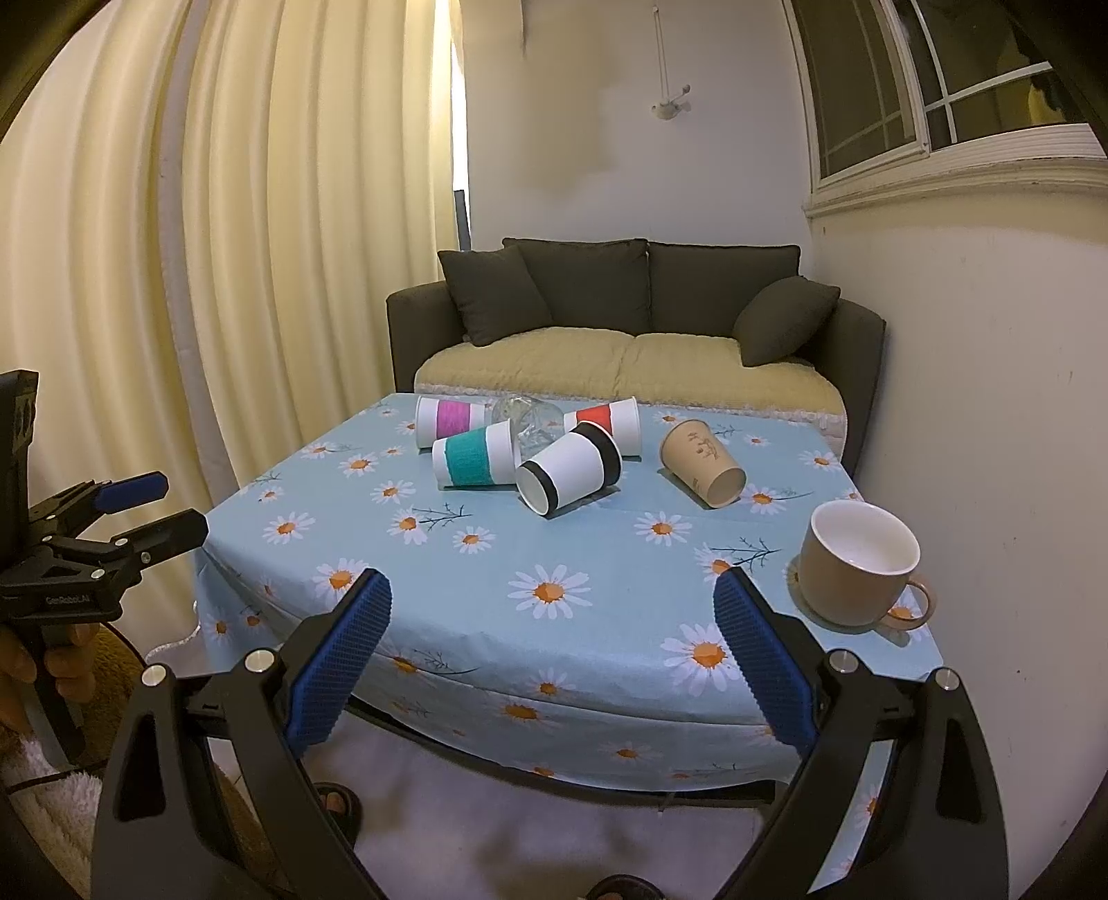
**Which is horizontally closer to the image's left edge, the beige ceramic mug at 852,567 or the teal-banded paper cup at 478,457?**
the teal-banded paper cup

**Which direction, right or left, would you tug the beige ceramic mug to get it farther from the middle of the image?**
right

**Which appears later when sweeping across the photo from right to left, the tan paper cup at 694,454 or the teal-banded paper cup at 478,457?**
the teal-banded paper cup

